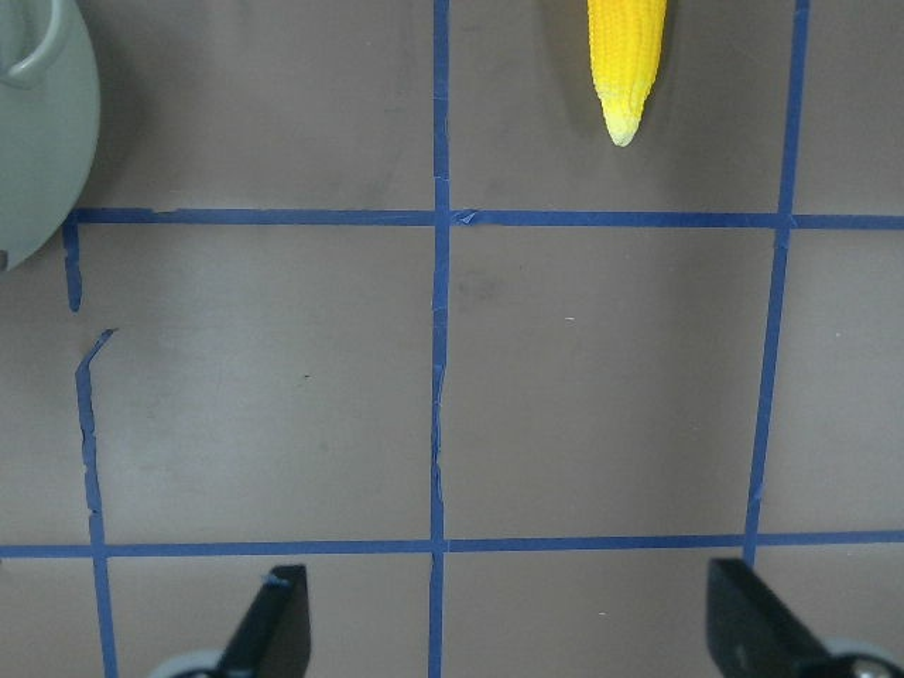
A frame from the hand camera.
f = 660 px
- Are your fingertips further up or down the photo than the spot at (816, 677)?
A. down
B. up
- B
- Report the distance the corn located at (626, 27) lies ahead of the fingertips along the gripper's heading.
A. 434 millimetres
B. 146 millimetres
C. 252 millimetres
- C
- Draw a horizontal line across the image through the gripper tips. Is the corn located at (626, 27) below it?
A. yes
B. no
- B
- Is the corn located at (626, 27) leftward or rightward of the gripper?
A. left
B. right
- B
